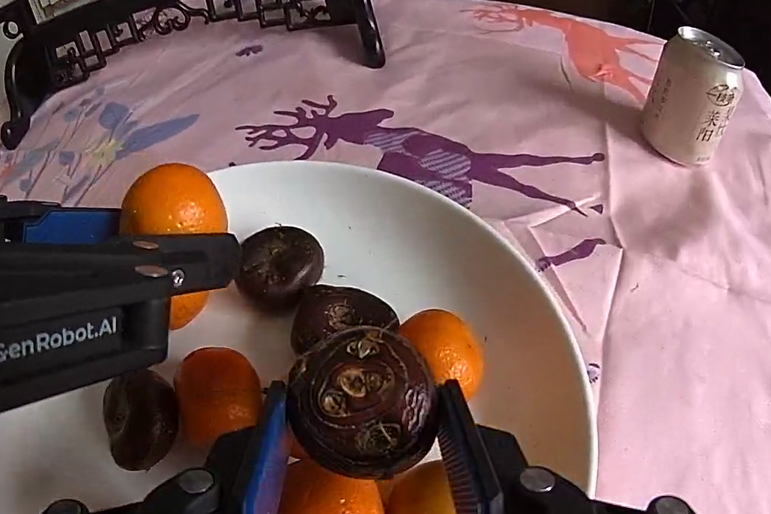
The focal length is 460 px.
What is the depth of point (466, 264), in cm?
19.7
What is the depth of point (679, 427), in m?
0.163
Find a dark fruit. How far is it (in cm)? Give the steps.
Location: (360, 391)
Edge pixels: (288, 402), (434, 402)
Size in the image = 434 − 288 = 146 px
Actual size ≈ 3.6 cm
Distance = focal length × actual size ÷ size in the image = 460 × 3.6 ÷ 146 = 11.3 cm
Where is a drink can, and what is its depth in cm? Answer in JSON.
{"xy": [697, 87], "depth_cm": 22.3}
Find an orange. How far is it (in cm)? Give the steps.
Location: (439, 333)
Edge pixels: (421, 312), (478, 388)
Size in the image = √((478 − 421)² + (388 − 312)²) = 95 px
Actual size ≈ 3.5 cm
Distance = focal length × actual size ÷ size in the image = 460 × 3.5 ÷ 95 = 16.9 cm
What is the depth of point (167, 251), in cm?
11.6
